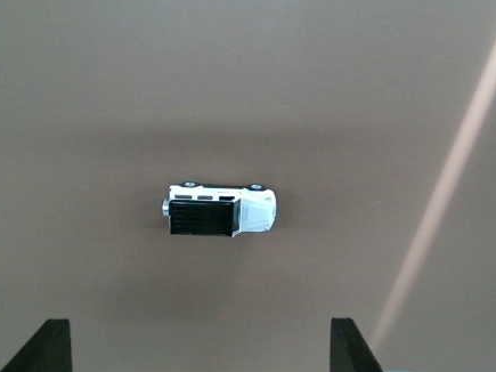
Prompt: How long is a straight line from the fingertips to the jeep at [220, 210]? Give it in centimeters.
Response: 32.6 centimetres.

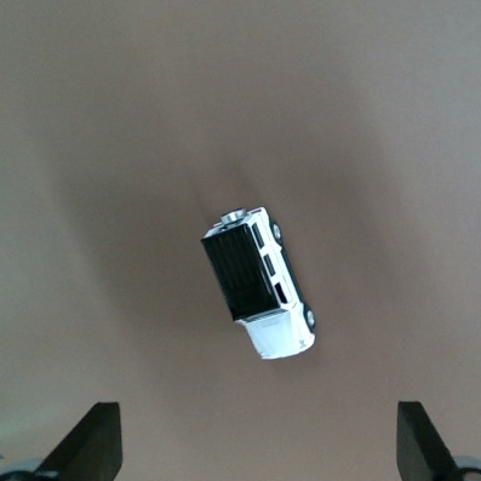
Prompt: How long is a straight line from the fingertips to the jeep at [259, 282]? Give it in centimeters.
Response: 19.8 centimetres.

